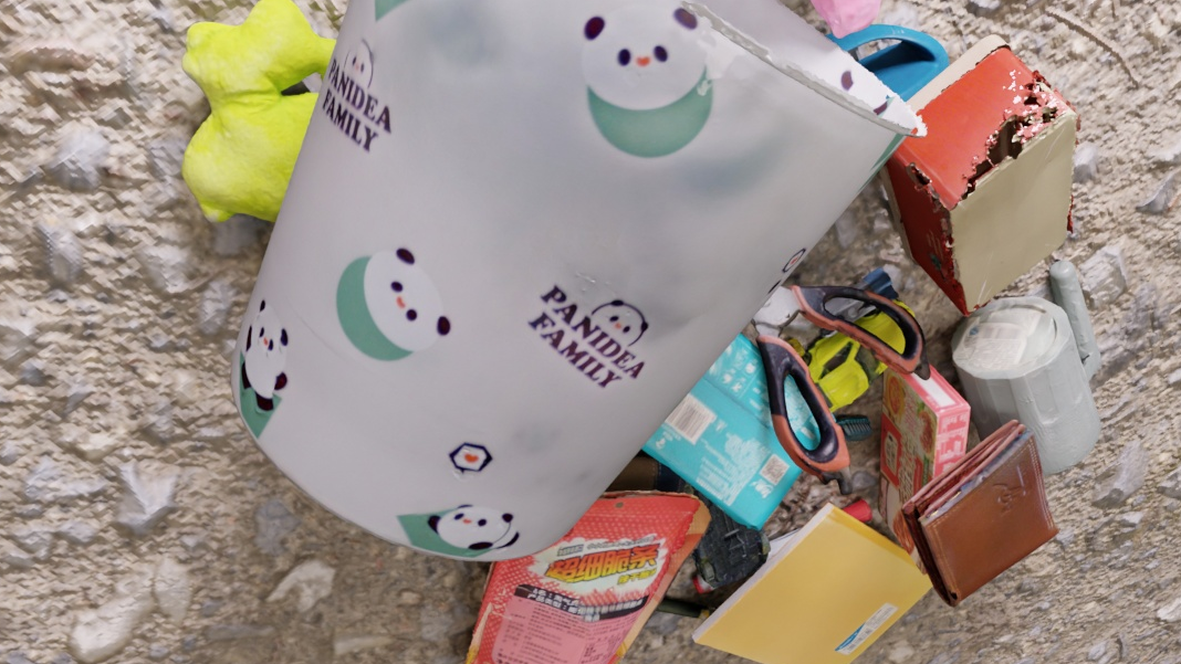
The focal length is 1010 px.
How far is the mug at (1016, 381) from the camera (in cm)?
71.5
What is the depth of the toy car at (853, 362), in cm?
67.5
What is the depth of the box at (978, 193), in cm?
56.7
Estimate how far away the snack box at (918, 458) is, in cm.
72.1
